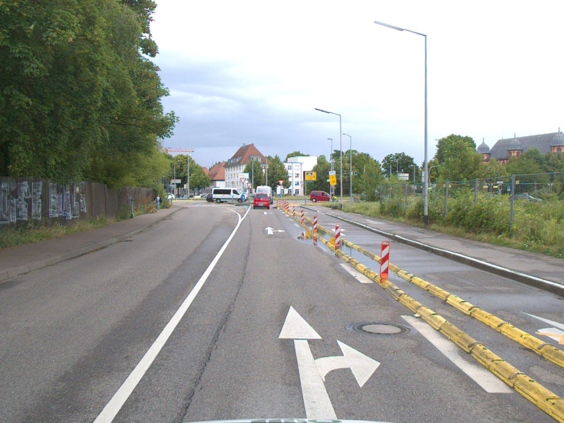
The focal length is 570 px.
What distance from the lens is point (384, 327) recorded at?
21.2ft

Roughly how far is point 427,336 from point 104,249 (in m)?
11.4

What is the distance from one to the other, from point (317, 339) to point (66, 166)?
1779 cm

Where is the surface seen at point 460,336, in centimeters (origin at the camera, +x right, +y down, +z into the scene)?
(190, 126, 611)

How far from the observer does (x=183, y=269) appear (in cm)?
1127

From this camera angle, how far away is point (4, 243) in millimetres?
15016

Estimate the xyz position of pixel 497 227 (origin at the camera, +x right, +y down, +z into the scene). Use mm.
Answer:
(7023, 497, 18792)

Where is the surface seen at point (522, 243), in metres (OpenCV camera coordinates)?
(6.51, 0.83, 15.63)

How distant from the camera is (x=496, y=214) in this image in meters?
19.3

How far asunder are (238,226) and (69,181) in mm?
7262

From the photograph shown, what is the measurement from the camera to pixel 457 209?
77.0 ft

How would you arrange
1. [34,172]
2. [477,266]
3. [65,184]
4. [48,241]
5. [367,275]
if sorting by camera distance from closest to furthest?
[367,275], [477,266], [48,241], [34,172], [65,184]

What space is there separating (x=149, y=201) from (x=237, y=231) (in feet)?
92.8

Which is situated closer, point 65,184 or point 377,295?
point 377,295

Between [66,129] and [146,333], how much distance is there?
9.81 metres

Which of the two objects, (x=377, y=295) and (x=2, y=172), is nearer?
(x=377, y=295)

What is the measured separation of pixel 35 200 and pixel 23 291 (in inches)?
454

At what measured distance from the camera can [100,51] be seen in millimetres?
12180

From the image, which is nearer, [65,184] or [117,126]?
[65,184]

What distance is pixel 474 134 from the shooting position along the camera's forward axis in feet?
137

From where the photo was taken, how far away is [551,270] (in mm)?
10895

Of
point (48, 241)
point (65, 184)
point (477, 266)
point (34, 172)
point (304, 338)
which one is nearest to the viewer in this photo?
point (304, 338)

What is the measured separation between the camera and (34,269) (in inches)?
447
